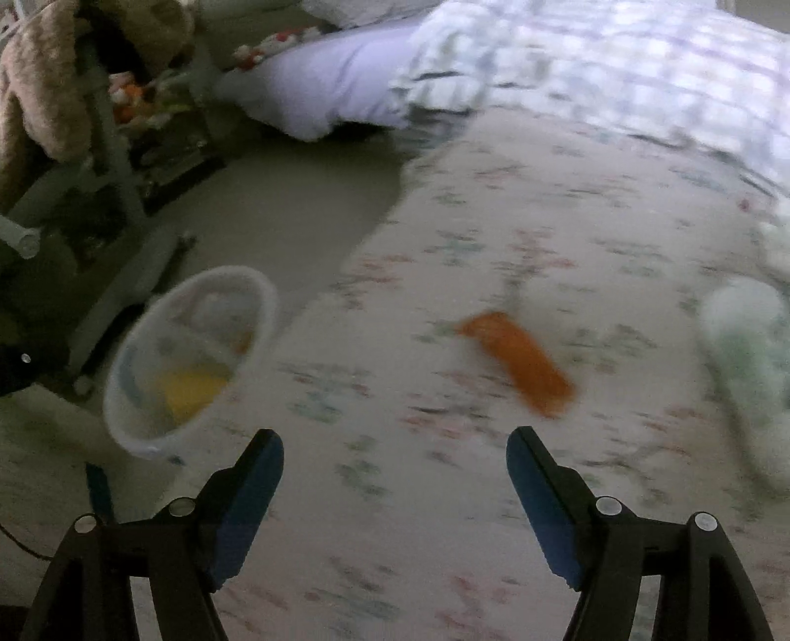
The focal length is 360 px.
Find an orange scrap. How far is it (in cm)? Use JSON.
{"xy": [519, 368], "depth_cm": 15.6}
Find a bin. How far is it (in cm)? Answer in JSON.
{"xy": [267, 306], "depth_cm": 24.3}
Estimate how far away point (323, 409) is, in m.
0.176
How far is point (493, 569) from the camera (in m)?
0.115
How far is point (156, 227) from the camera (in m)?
0.800
